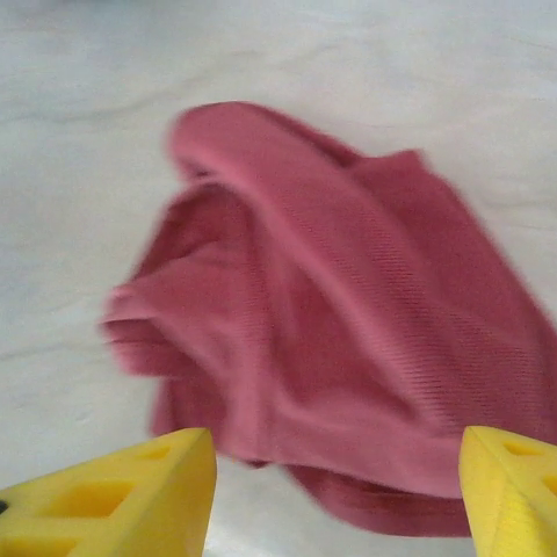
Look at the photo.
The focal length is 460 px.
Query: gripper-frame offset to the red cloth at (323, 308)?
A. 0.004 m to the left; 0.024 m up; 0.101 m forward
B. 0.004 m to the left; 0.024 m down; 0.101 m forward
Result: B
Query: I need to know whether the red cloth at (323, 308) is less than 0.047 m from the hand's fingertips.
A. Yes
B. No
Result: B
